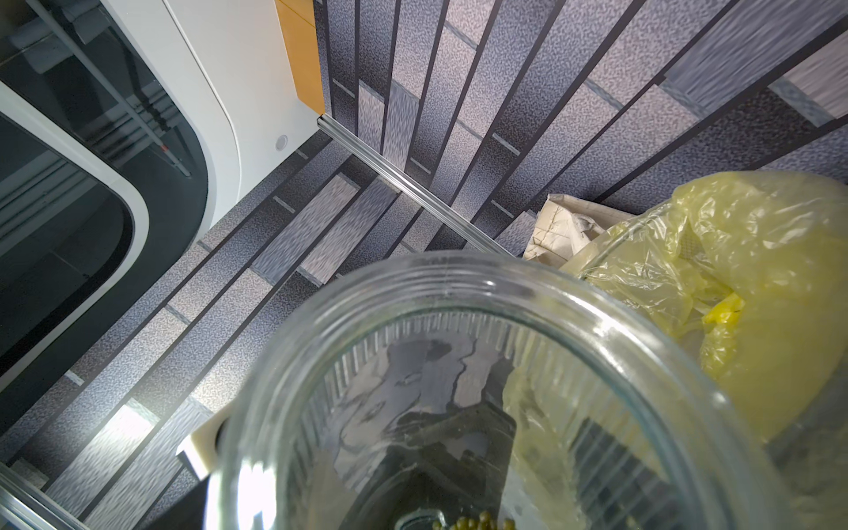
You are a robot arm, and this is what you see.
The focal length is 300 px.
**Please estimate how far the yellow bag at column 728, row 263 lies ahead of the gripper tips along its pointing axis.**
Approx. 5.4 in.

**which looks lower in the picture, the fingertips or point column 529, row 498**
Point column 529, row 498.

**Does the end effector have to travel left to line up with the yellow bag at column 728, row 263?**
No

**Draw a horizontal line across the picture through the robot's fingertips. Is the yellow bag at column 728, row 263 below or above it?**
Above.

